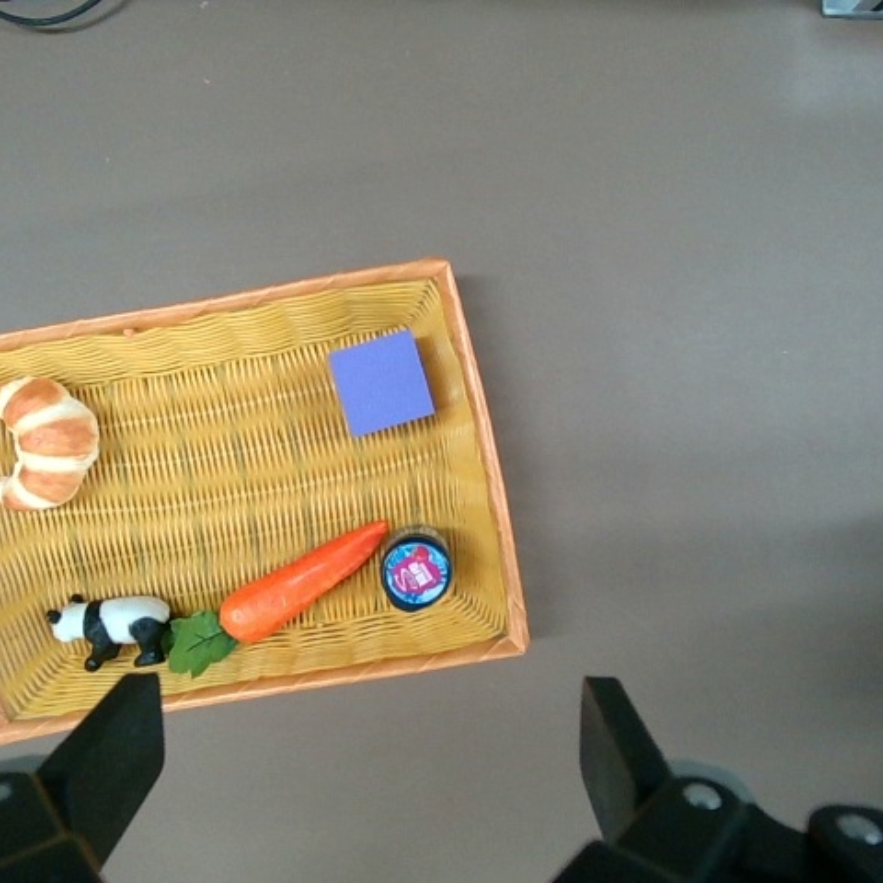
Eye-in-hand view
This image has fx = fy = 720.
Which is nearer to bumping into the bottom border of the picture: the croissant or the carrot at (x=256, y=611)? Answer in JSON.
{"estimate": "the carrot"}
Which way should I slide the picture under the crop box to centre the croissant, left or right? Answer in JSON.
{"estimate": "right"}
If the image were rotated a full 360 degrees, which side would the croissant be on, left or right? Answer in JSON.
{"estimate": "left"}
